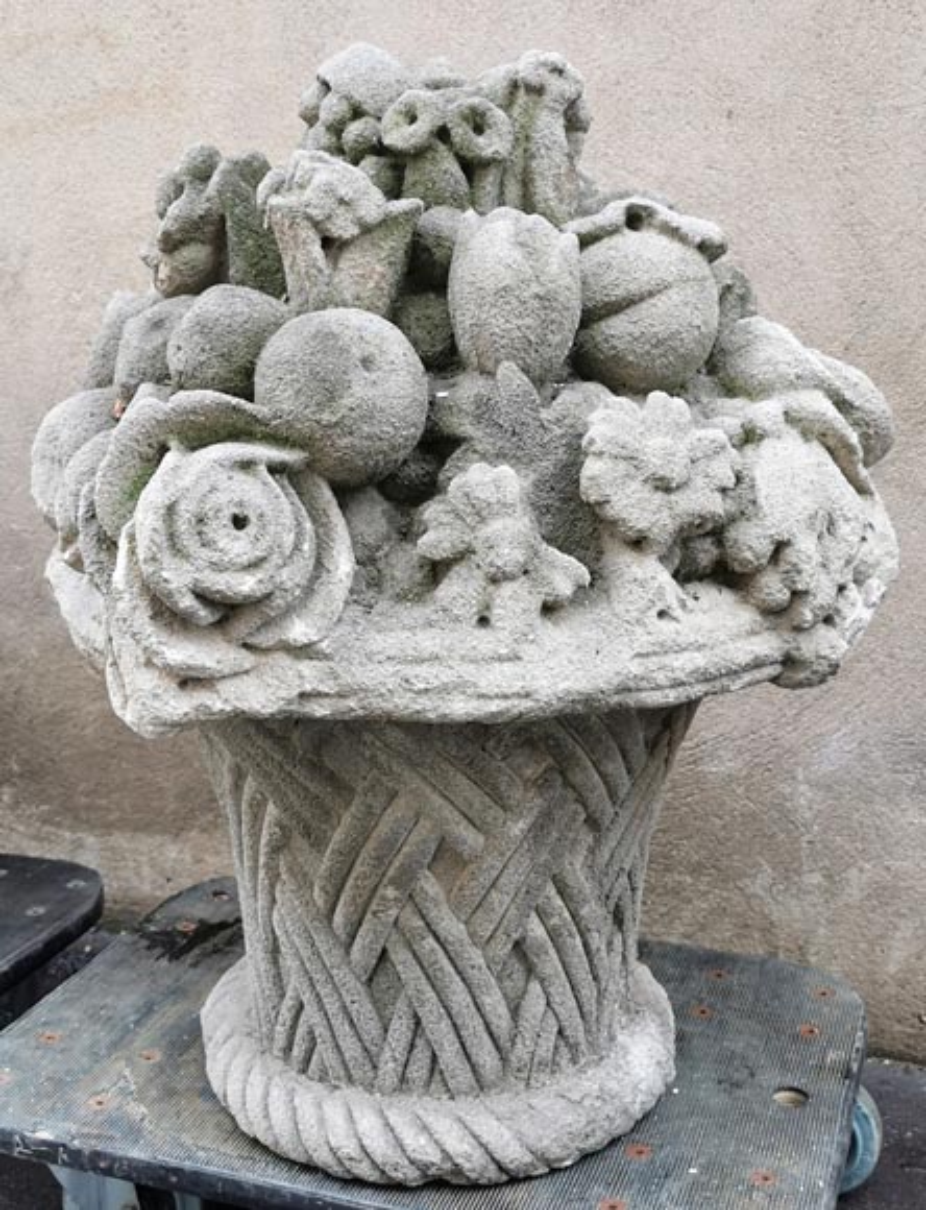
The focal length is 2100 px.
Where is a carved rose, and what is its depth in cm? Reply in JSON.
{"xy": [232, 558], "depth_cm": 103.3}
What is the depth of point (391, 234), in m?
1.156
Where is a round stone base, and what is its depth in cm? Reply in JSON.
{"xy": [436, 1121], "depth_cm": 121.7}
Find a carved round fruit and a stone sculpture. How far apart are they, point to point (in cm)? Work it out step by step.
Carved round fruit: at (345, 393), depth ~ 107.6 cm
Stone sculpture: at (451, 589), depth ~ 108.5 cm
Offset across the image ~ 11.4 cm
Depth offset = 108.5 - 107.6 = 0.9 cm
Straight-line distance = sqrt(offset across the image**2 + depth offset**2) = sqrt(11.4**2 + 0.9**2) = 11.4 cm
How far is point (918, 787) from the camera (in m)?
1.614
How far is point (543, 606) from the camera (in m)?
1.092
